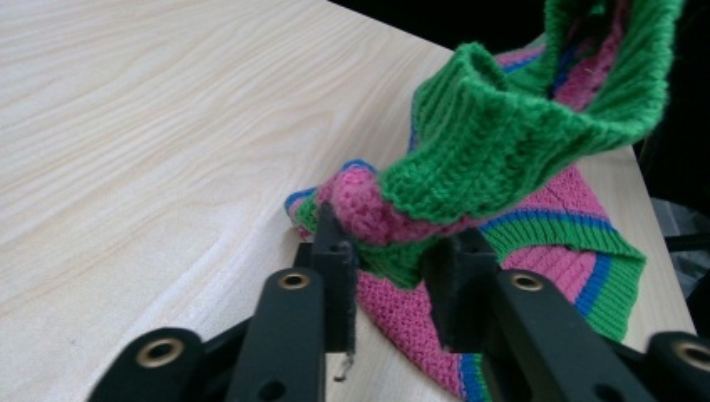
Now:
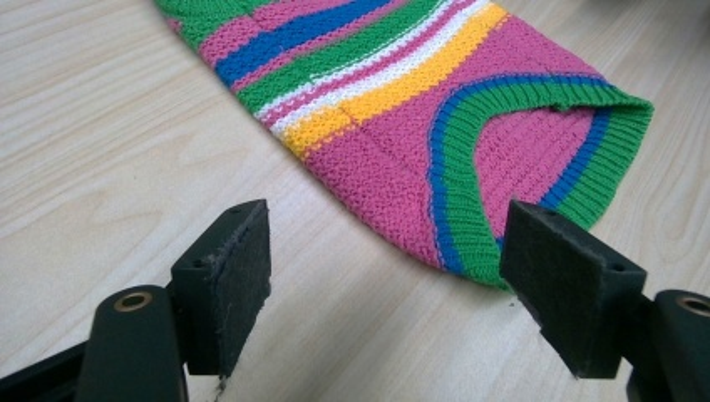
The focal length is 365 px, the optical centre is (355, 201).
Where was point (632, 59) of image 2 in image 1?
hidden
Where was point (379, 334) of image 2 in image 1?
out of view
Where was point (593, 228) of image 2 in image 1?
hidden
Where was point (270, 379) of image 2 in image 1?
out of view
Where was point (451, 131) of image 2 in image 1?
hidden
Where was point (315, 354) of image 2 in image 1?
out of view
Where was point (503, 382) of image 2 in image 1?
out of view
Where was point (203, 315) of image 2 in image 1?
on the gripper
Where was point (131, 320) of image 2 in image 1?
on the gripper
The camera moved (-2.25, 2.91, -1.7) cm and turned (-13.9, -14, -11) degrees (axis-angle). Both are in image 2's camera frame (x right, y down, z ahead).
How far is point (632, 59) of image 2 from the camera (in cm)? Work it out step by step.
Same point in image 1: hidden, so can't triangulate
Depth ≈ 23.0 cm
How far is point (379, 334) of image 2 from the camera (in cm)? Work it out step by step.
Same point in image 1: out of view, so can't triangulate
Depth ≈ 12.9 cm
